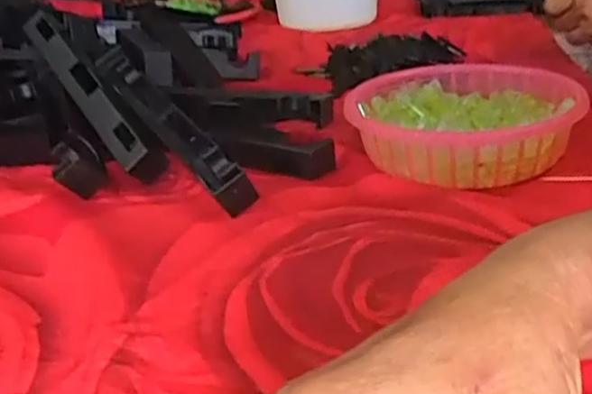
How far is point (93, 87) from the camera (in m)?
0.536
